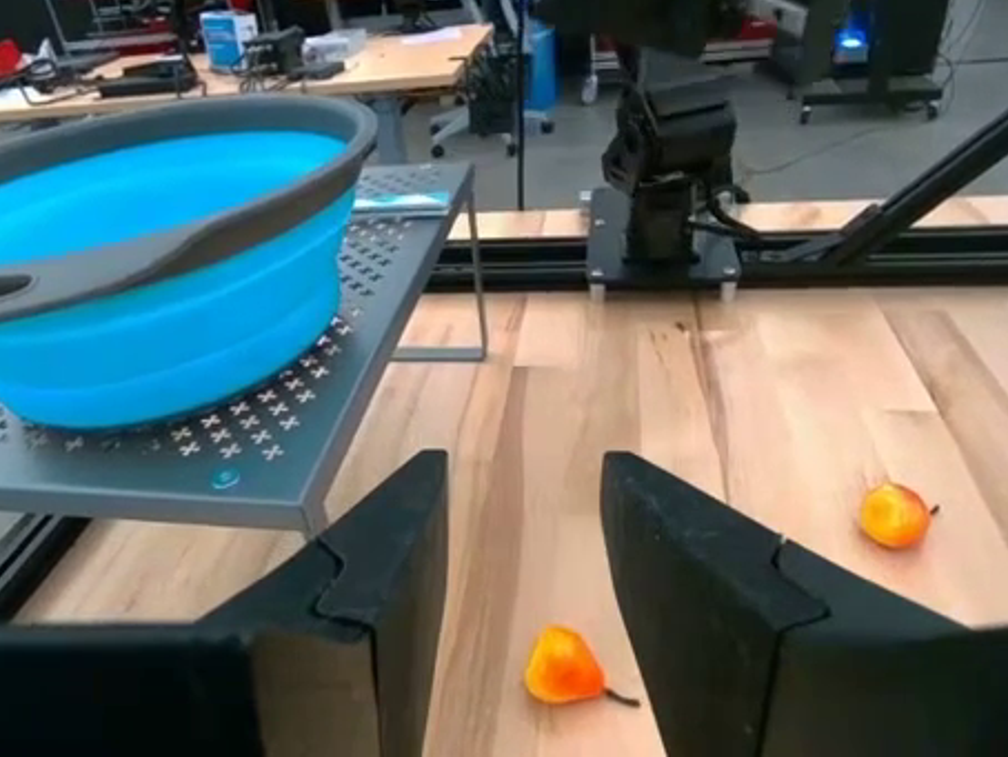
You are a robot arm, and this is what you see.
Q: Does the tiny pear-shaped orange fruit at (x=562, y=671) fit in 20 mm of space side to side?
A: Nope.
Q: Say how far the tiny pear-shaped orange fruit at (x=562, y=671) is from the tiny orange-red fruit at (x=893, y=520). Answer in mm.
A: 189 mm.
